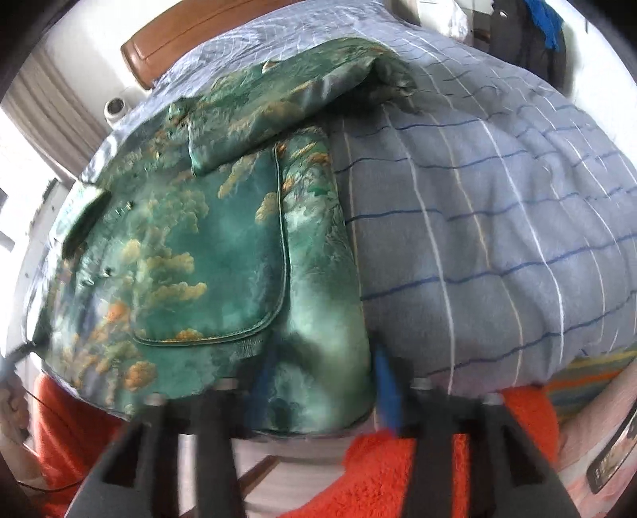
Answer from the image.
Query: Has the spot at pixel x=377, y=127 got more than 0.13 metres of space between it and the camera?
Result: Yes
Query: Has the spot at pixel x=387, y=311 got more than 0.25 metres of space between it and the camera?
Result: No
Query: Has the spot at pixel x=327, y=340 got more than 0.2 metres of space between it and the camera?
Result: No
